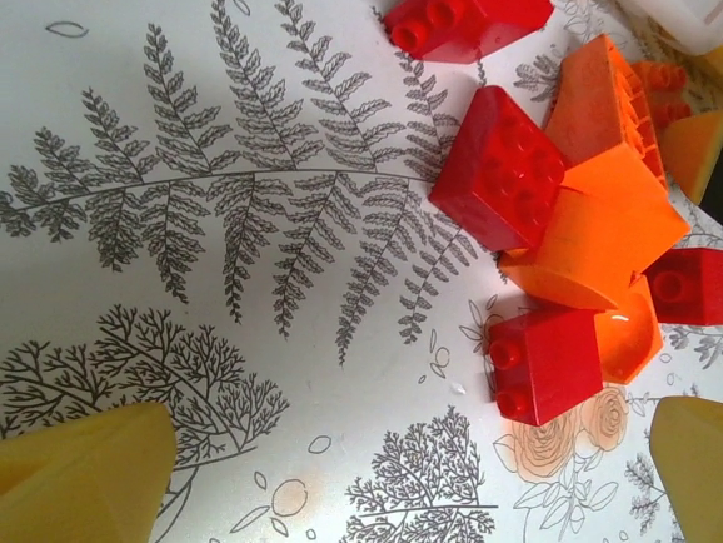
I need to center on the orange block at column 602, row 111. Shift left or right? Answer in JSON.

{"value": "right"}

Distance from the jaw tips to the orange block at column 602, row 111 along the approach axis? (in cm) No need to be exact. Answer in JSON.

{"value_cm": 10}

